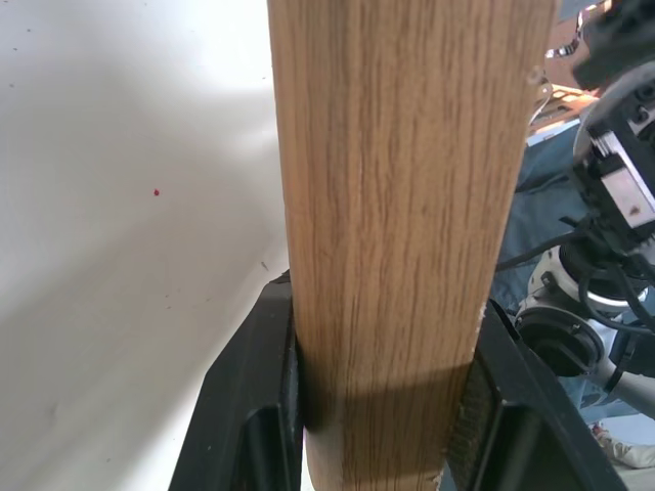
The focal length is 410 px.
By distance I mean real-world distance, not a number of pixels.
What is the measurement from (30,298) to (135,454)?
5.2 centimetres

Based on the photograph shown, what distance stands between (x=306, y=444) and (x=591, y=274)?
243 mm

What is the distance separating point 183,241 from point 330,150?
109mm

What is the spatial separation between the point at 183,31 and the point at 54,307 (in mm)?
128

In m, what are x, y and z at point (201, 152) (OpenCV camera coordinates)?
(-0.052, -0.039, 0.164)

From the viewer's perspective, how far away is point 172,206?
0.475 feet

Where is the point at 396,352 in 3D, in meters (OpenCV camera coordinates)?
(0.010, 0.016, 0.061)

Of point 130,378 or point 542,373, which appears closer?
point 542,373

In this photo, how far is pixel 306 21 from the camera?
47 mm

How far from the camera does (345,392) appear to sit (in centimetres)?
6.4

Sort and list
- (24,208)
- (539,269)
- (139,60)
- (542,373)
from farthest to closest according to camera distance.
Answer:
(539,269) > (139,60) > (24,208) > (542,373)

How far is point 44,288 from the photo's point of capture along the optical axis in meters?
0.105

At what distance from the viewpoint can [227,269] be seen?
6.34 inches

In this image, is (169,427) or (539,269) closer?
(169,427)

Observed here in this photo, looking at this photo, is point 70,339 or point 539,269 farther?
point 539,269

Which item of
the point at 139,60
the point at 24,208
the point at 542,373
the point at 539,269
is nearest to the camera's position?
the point at 542,373

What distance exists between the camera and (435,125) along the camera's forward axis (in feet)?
0.161

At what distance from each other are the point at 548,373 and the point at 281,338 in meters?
0.042

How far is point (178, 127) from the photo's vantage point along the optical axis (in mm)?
157

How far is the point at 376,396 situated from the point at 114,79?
0.135 m

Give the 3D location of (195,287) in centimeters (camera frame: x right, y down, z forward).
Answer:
(-4.7, 1.5, 14.5)

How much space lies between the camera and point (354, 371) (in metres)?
0.062

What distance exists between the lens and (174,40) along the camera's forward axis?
0.547 feet
